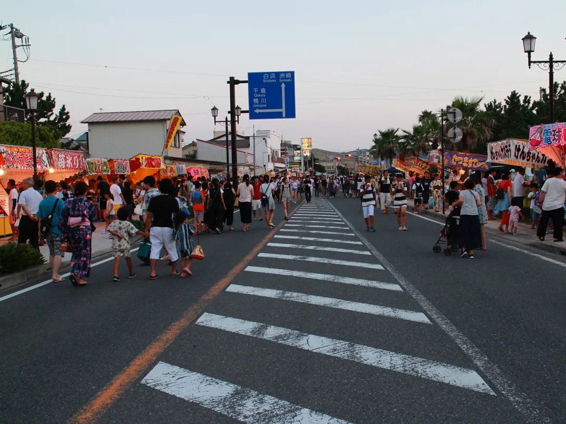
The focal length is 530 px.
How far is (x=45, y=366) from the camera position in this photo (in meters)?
4.77

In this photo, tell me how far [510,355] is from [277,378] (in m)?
2.16

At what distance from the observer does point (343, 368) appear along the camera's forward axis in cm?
455

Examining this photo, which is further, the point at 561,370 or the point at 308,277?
the point at 308,277

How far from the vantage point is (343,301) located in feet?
23.4

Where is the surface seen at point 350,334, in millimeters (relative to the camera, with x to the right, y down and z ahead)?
(706, 1286, 5571)

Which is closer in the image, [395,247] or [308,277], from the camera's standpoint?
[308,277]

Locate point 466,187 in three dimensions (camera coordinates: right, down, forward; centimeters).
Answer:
(377, -51, 1092)

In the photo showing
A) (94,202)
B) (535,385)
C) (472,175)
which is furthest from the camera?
(94,202)

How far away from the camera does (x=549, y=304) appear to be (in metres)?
6.78

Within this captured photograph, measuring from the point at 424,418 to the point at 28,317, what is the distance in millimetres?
5198

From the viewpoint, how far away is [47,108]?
4338 centimetres

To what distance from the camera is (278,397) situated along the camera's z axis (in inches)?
156

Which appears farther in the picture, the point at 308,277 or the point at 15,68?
the point at 15,68

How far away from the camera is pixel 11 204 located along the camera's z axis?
1453 cm

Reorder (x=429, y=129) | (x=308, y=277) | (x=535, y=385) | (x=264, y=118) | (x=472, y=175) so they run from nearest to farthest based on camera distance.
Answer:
(x=535, y=385) → (x=308, y=277) → (x=472, y=175) → (x=264, y=118) → (x=429, y=129)

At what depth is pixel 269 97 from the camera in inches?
917

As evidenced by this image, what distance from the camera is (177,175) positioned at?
27.3 m

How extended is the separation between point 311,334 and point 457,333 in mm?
1525

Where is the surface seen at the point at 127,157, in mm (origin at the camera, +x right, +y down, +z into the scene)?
(-15460, -5441, 52696)

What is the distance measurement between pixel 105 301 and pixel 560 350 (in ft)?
18.4

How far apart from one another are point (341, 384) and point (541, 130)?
14.0 meters

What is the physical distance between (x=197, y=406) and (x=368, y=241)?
410 inches
